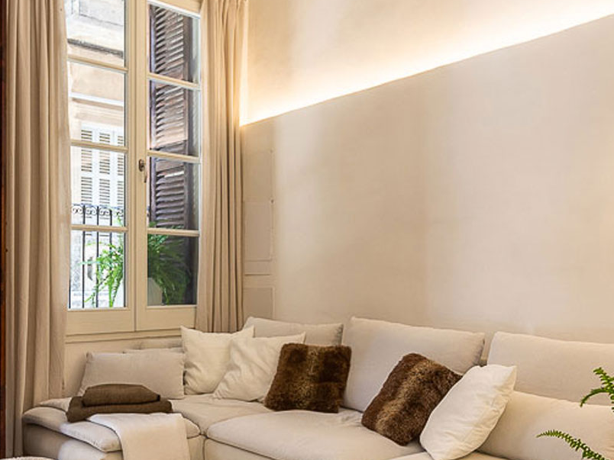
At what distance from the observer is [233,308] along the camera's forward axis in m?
4.73

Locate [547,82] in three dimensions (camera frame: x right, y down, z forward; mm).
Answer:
(1123, -676, 3338)

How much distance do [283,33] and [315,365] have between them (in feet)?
8.13

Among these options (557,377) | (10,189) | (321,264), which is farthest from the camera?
(321,264)

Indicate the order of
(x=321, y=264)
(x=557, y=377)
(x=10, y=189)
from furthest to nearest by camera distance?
(x=321, y=264)
(x=10, y=189)
(x=557, y=377)

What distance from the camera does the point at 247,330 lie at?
4.14 m

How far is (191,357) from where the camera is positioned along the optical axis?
4020 mm

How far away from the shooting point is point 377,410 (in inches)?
120

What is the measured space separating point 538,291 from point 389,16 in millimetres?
1913

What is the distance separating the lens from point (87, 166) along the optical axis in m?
4.19

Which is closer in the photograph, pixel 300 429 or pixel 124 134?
pixel 300 429

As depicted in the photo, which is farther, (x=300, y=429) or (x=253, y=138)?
(x=253, y=138)

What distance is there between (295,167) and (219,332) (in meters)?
1.25

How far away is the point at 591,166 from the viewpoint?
3.16 metres

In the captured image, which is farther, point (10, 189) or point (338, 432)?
point (10, 189)

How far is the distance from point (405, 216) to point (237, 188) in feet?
4.74

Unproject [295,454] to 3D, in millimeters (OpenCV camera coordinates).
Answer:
(-51, 988, 2804)

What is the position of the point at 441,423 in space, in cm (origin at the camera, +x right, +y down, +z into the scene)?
(55, 80, 267)

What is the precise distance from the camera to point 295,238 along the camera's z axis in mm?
4518

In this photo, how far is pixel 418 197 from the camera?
3.82m

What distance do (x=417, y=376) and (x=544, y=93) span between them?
1.48 meters

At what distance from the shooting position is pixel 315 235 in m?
4.39

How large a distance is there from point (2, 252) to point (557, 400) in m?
2.70
